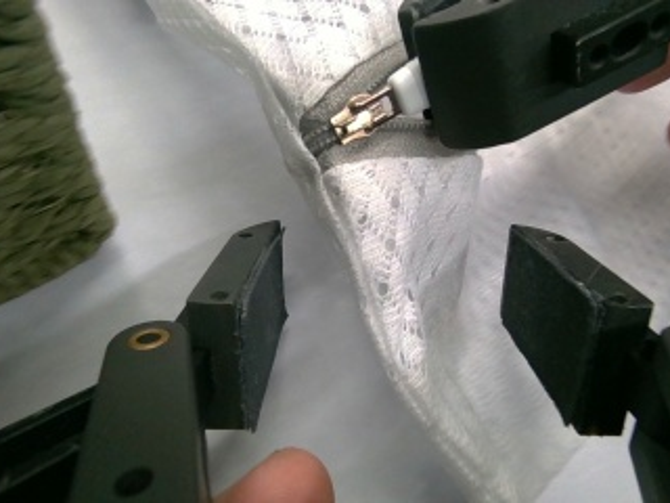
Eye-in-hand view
* **the point at x=620, y=126/the point at x=164, y=256 closer to camera:** The point at x=164, y=256
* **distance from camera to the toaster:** Can't see any toaster
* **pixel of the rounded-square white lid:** Not in view
* **the brass slider-the point at x=222, y=95 closer to camera:** The brass slider
